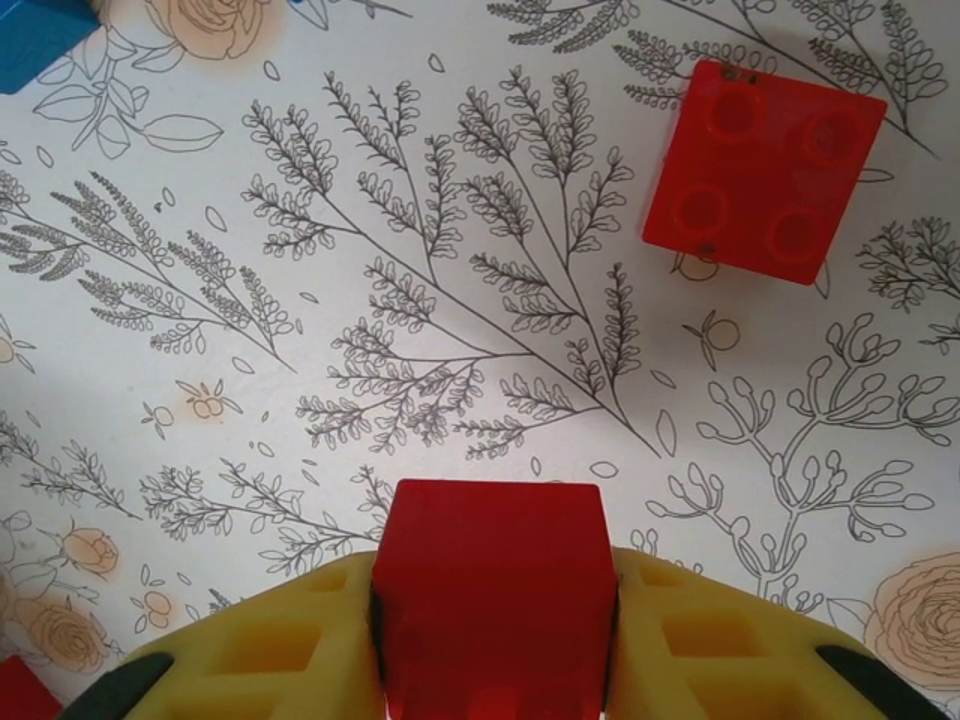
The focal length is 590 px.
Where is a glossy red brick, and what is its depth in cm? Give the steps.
Location: (768, 150)
Opposite edges: (738, 265), (789, 80)
Size in the image = sqrt((789 - 738)^2 + (265 - 80)^2) = 192 px
True size ≈ 3.1 cm
Distance = focal length * true size / size in the image = 590 * 3.1 / 192 = 9.5 cm
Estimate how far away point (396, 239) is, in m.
0.134
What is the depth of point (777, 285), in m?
0.122
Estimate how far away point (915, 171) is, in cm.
11.2
